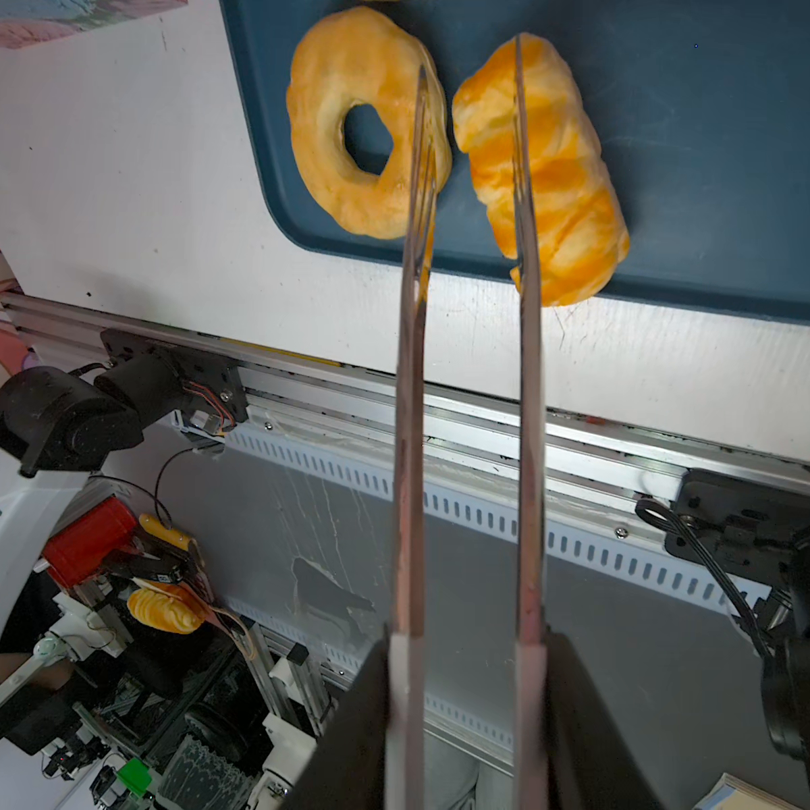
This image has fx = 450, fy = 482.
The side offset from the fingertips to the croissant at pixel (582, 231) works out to 5.4 centimeters right.
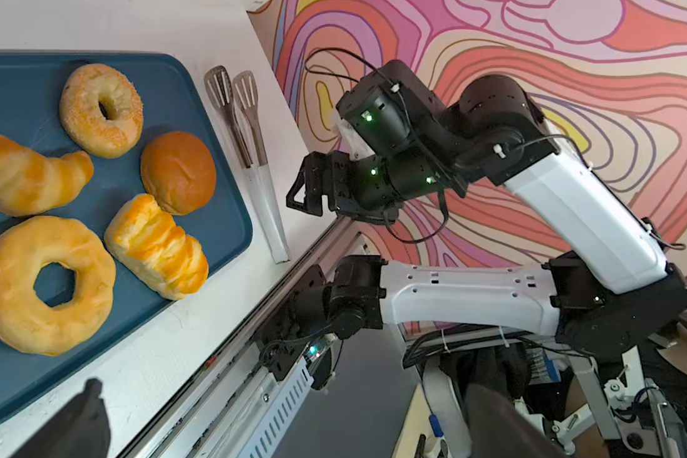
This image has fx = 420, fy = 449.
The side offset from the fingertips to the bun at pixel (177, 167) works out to 11.6 centimeters left.
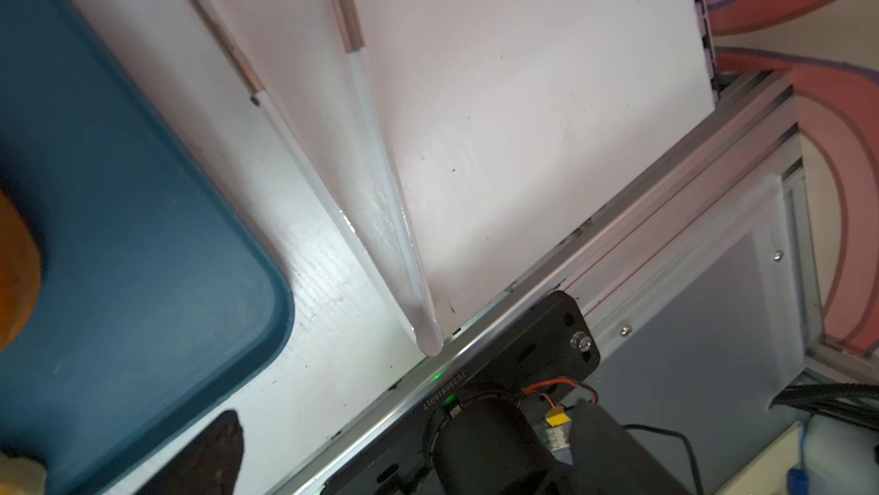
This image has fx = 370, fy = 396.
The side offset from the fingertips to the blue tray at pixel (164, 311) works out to 11.3 centimeters left.
